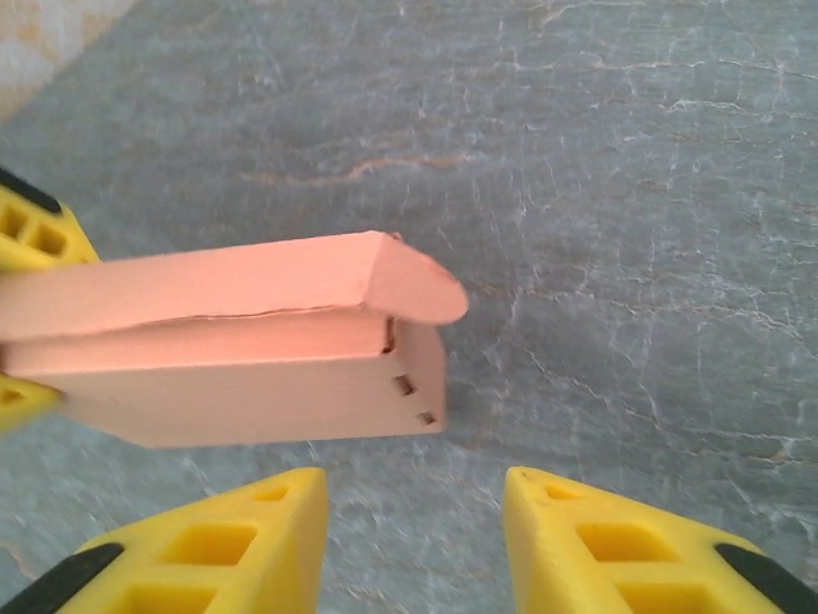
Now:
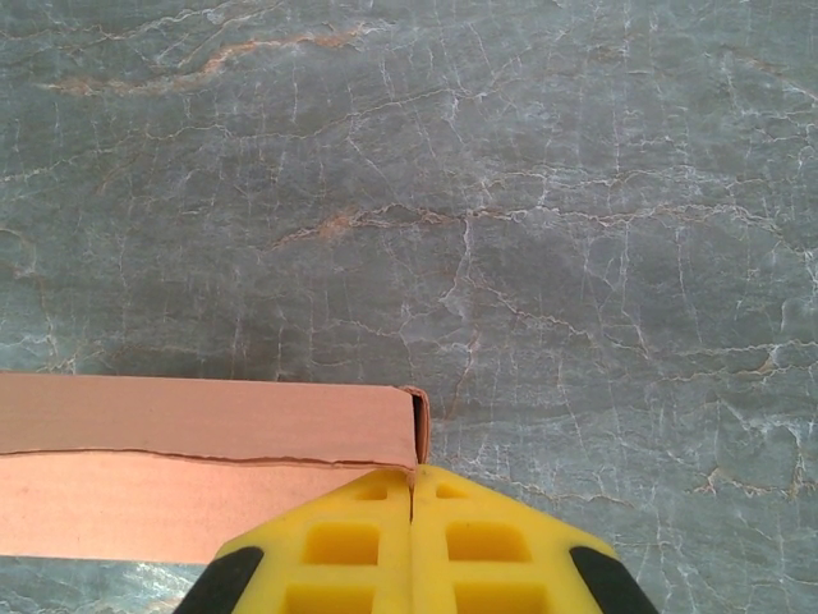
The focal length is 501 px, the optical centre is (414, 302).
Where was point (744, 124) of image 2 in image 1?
[771, 248]
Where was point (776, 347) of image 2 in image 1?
[790, 440]
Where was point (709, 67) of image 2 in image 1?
[743, 202]
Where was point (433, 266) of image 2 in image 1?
[483, 326]
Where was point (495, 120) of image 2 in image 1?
[553, 225]
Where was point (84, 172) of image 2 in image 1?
[252, 231]
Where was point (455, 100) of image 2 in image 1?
[524, 209]
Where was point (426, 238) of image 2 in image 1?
[481, 304]
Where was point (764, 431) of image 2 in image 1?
[773, 519]
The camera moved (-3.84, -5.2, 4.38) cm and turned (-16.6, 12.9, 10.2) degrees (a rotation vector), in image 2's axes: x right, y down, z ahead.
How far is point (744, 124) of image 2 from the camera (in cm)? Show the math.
Same point in image 1: (771, 248)
Lens distortion: small
Corrected for the turn = (771, 248) rotated by (16.6, -12.9, -10.2) degrees = (618, 56)
Shift in x = 618 − 744 = -126 px
Pixels from centre = 618 − 414 = 204 px
Depth = (focal length × move right − pixels from centre × move ahead) ÷ shift = (501 × (-3.84) − 204 × 4.38) ÷ (-126) = (-1923.84 − 893.52) ÷ (-126) = -2817.36 ÷ (-126) = 22.4 cm
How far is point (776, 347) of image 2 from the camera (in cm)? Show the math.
Same point in image 1: (790, 440)
Lens distortion: small
Corrected for the turn = (790, 440) rotated by (16.6, -12.9, -10.2) degrees = (636, 235)
Shift in x = 636 − 776 = -140 px
Pixels from centre = 636 − 414 = 222 px
Depth = (focal length × move right − pixels from centre × move ahead) ÷ shift = (501 × (-3.84) − 222 × 4.38) ÷ (-140) = (-1923.84 − 972.36) ÷ (-140) = -2896.2 ÷ (-140) = 20.7 cm
